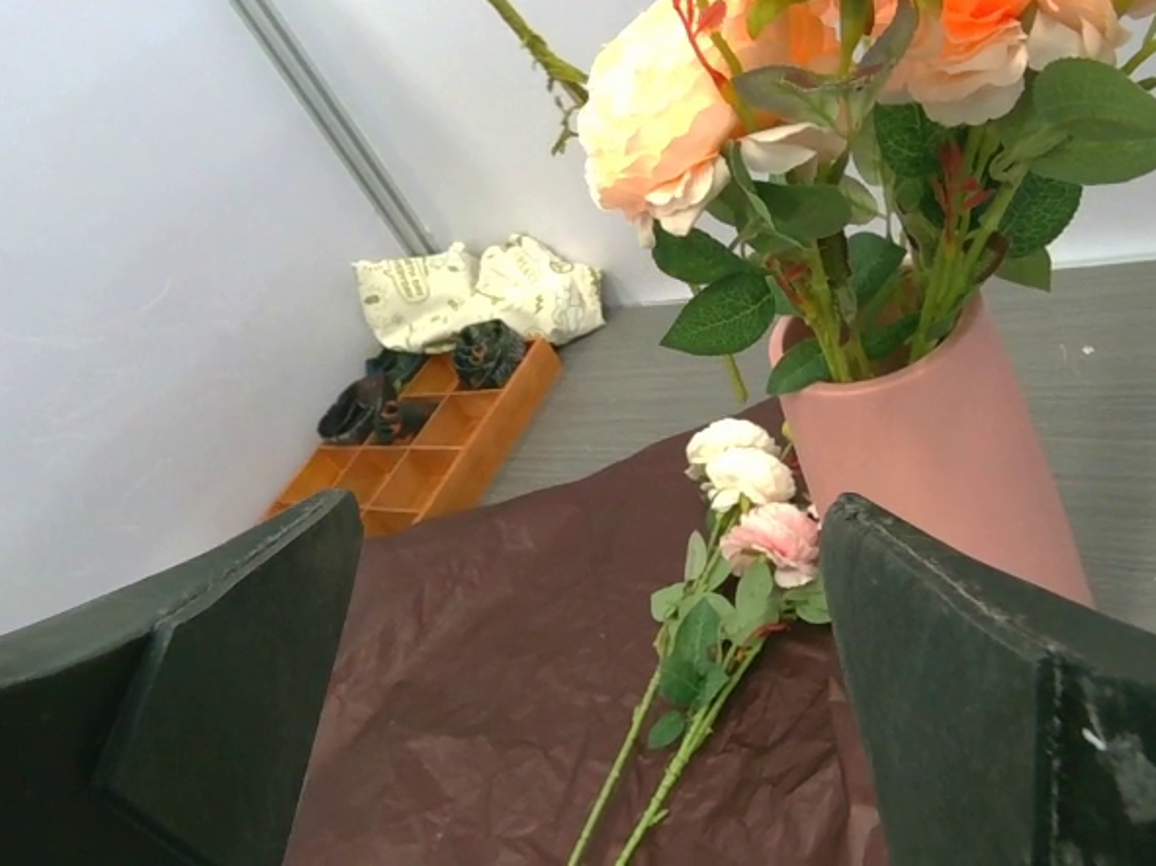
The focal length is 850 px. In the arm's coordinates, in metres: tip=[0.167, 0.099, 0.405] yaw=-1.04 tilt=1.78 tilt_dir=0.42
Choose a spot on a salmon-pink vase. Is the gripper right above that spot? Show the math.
Salmon-pink vase: pixel (918, 440)
Spot straight below the gripper: below the picture
Error right in the picture ≈ 0.068 m
Error up in the picture ≈ 0.144 m
Picture right, in the arm's axes = (cos(yaw), sin(yaw)) = (cos(-1.04), sin(-1.04)) = (0.506, -0.862)
Picture up, in the arm's axes = (-sin(yaw), cos(yaw)) = (0.862, 0.506)
Move = error right * picture right + error up * picture up = 0.068 * (0.506, -0.862) + 0.144 * (0.862, 0.506) = (0.159, 0.014) m
Target = tip + move = (0.167, 0.099) + (0.159, 0.014) = (0.326, 0.113) m
Distance to move = sqrt(0.159^2 + 0.014^2) = 0.160 m
Lined up (within 0.02 m)? 0.160 >= 0.02, so no
